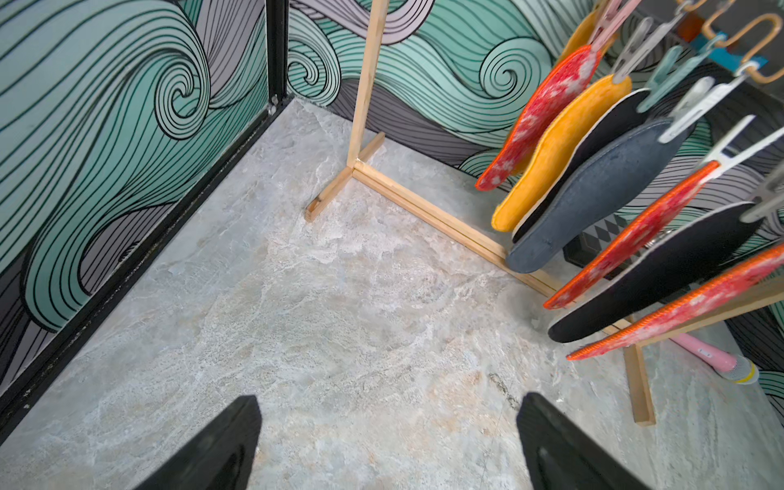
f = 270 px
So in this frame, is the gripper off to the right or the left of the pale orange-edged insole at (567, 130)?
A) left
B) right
A
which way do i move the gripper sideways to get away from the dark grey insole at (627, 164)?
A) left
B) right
A
